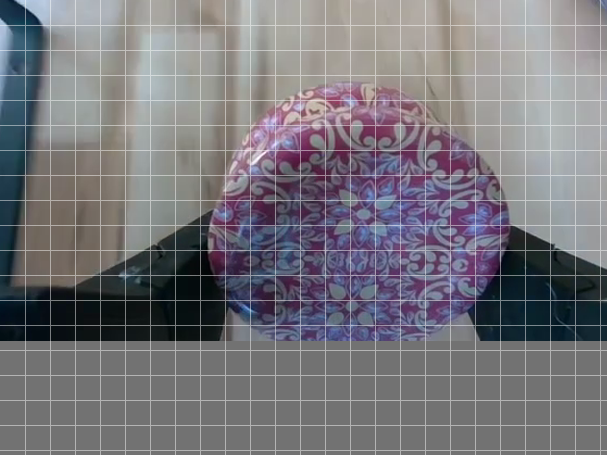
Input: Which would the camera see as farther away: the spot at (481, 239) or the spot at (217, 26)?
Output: the spot at (217, 26)
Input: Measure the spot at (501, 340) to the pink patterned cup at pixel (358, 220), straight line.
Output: roughly 0.042 m
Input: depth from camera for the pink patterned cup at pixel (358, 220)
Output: roughly 0.068 m
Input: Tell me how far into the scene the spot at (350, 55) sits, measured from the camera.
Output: roughly 0.139 m
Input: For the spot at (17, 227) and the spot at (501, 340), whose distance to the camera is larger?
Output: the spot at (17, 227)
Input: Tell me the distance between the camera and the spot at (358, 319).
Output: roughly 0.076 m
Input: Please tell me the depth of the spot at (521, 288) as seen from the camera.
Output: roughly 0.067 m
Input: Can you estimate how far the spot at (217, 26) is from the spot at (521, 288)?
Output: roughly 0.137 m
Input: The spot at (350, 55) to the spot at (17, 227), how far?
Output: roughly 0.143 m
